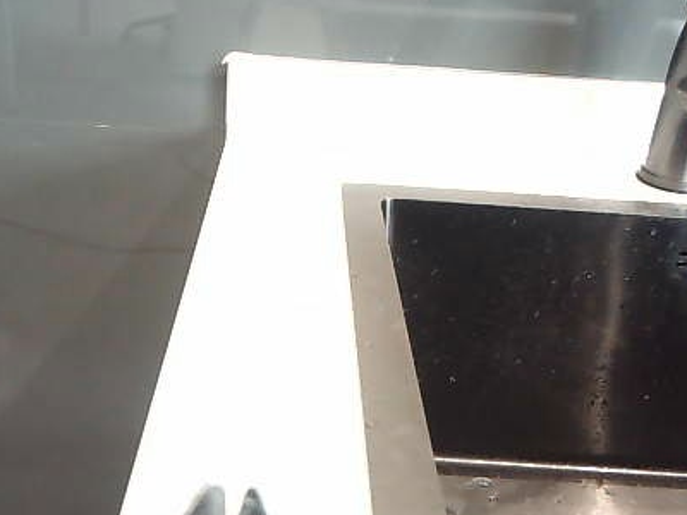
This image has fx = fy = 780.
The range from the camera to the spot at (667, 297) is five hundred forty-two millimetres.
From where the picture was taken, the spot at (297, 248) is about four hundred thirty-four millimetres away.
Between the spot at (97, 459) and the spot at (663, 145), the one that comes first in depth is the spot at (663, 145).
In the real scene, the spot at (663, 145) and the spot at (407, 193) are separated by two hundred one millimetres, point to point.
From where the picture was taken, the spot at (407, 193) is about five hundred thirteen millimetres away.
The spot at (67, 50) is at a depth of five hundred ninety-four millimetres.
The camera sees the spot at (639, 110) at a depth of six hundred twenty millimetres.
